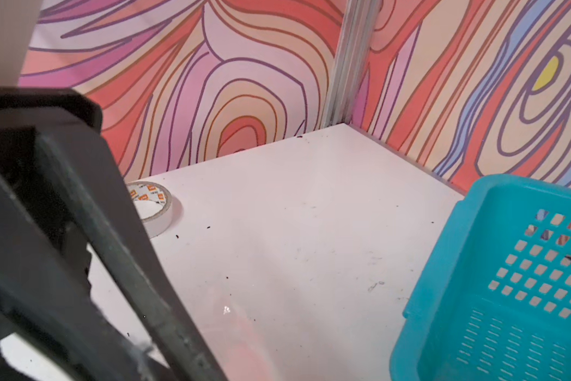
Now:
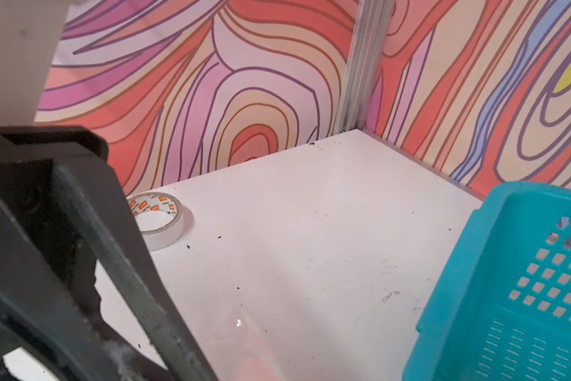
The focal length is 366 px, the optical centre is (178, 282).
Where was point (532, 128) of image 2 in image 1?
[512, 125]
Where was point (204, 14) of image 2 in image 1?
[195, 2]
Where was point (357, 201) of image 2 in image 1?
[344, 193]
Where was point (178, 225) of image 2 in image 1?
[167, 215]
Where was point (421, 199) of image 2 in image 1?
[405, 193]
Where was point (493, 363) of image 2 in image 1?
[473, 351]
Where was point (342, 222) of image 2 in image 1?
[330, 214]
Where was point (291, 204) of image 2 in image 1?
[279, 195]
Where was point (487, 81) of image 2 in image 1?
[470, 77]
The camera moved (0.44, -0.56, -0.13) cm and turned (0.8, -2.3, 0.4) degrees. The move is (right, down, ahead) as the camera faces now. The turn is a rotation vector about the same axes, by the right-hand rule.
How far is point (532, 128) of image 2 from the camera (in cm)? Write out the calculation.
In image 1: (512, 125)
Lens distortion: small, but non-square pixels can throw off triangulation
Estimated depth ≈ 43.2 cm
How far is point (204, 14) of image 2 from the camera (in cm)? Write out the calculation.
In image 1: (195, 2)
Lens distortion: small, but non-square pixels can throw off triangulation
Estimated depth ≈ 50.3 cm
